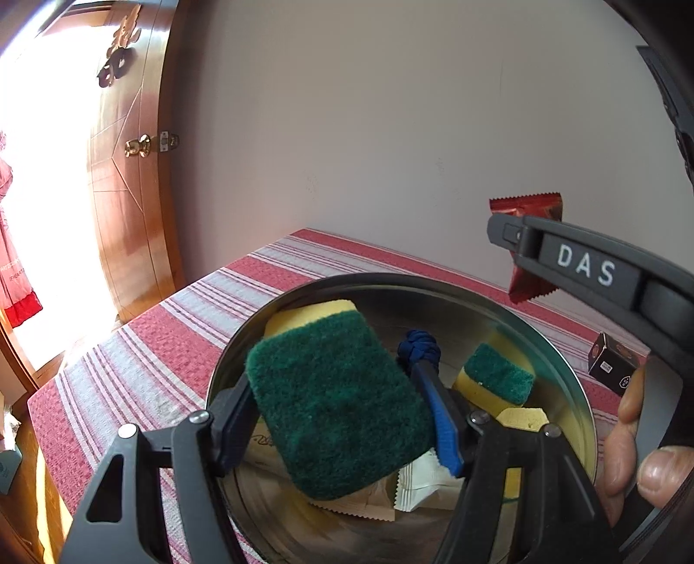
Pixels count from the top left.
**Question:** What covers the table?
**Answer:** The table is covered with a red and white striped cloth.

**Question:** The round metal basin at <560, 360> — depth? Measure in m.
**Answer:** 0.156

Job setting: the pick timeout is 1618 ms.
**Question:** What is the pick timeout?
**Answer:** The pick timeout is 1618 ms.

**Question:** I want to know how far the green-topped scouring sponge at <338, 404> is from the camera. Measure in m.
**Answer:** 0.084

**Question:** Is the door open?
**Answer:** Yes, the door is open.

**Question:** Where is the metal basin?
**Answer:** The metal basin is on the striped tablecloth.

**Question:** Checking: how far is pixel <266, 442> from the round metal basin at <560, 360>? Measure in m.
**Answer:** 0.224

